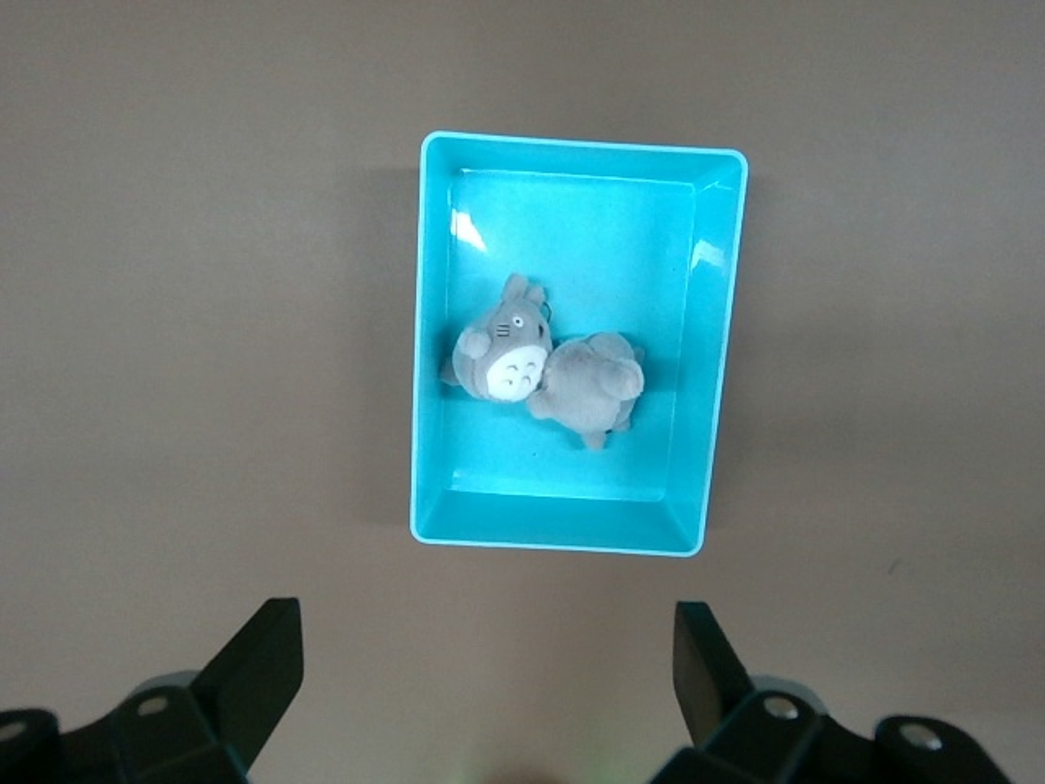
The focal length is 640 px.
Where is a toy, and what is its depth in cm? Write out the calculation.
Location: (593, 383)
Opposite edges: (570, 428), (618, 336)
Span in pixels = sqrt((618 - 570)^2 + (428 - 336)^2) = 104 px
Actual span ≈ 8.9 cm
Distance = focal length * actual span / span in pixels = 640 * 8.9 / 104 = 54.8 cm
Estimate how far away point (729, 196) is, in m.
0.491
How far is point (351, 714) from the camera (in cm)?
66.1
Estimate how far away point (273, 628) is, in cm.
13.6
